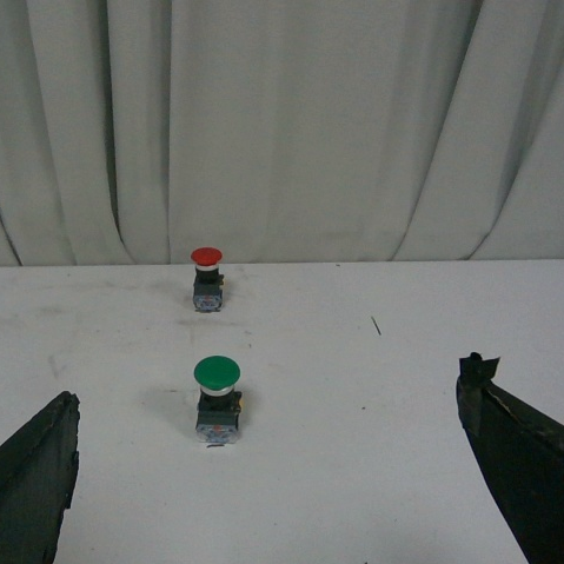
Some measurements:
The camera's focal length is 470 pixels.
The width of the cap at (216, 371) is 3.7 centimeters.
